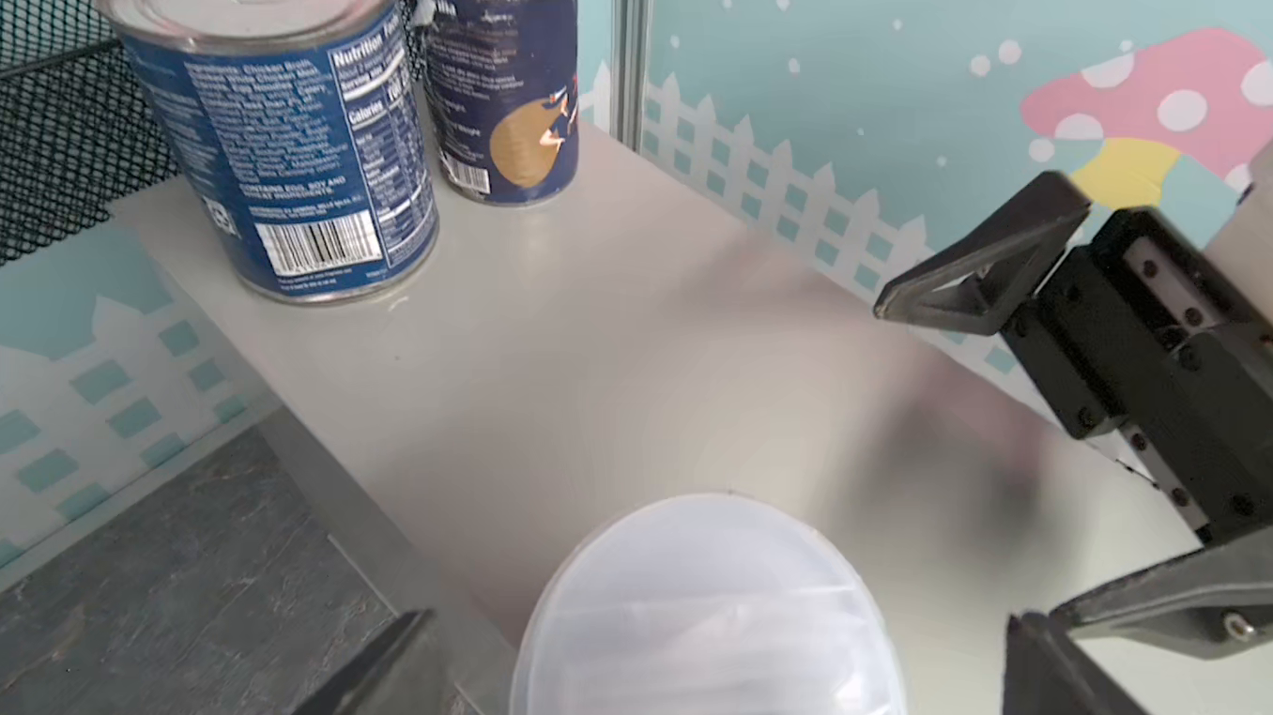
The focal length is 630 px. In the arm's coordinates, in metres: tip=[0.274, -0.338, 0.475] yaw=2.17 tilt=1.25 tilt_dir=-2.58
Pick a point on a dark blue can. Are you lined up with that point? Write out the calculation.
Dark blue can: pixel (255, 16)
Spot straight below the gripper: (696, 705)
Offset right in the image ≈ -0.147 m
Offset up in the image ≈ 0.168 m
Image right, in the arm's axes = (cos(yaw), sin(yaw)) = (cos(2.17), sin(2.17)) = (-0.564, 0.826)
Image up, in the arm's axes = (-sin(yaw), cos(yaw)) = (-0.826, -0.564)
Move = offset right · image right + offset up · image up = -0.147 · (-0.564, 0.826) + 0.168 · (-0.826, -0.564) = (-0.056, -0.216) m
New position = tip + move = (0.274, -0.338) + (-0.056, -0.216) = (0.218, -0.554) m
Length of the move = √((-0.056)² + (-0.216)²) = 0.223 m
Lined up (within 0.02 m)? 0.223 ≥ 0.02, so no
